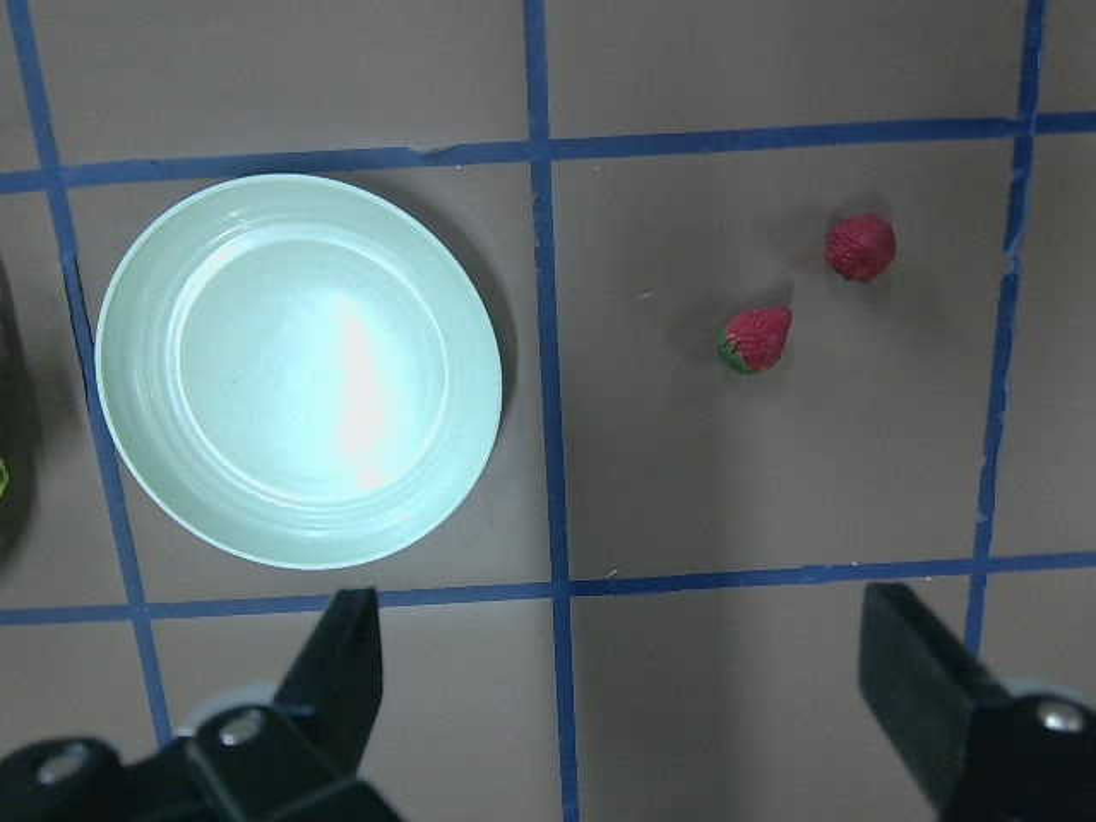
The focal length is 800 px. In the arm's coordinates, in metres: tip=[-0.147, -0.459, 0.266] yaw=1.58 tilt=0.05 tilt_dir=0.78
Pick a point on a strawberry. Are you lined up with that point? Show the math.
Strawberry: pixel (750, 350)
Spot straight below the gripper: (576, 357)
Gap right in the image ≈ 0.085 m
Gap up in the image ≈ 0.006 m
Image right, in the arm's axes = (cos(yaw), sin(yaw)) = (cos(1.58), sin(1.58)) = (-0.009, 1.000)
Image up, in the arm's axes = (-sin(yaw), cos(yaw)) = (-1.000, -0.009)
Move = gap right · image right + gap up · image up = 0.085 · (-0.009, 1.000) + 0.006 · (-1.000, -0.009) = (-0.007, 0.085) m
New position = tip + move = (-0.147, -0.459) + (-0.007, 0.085) = (-0.154, -0.374) m
Length of the move = √((-0.007)² + 0.085²) = 0.085 m
Lined up (within 0.02 m)? 0.085 ≥ 0.02, so no
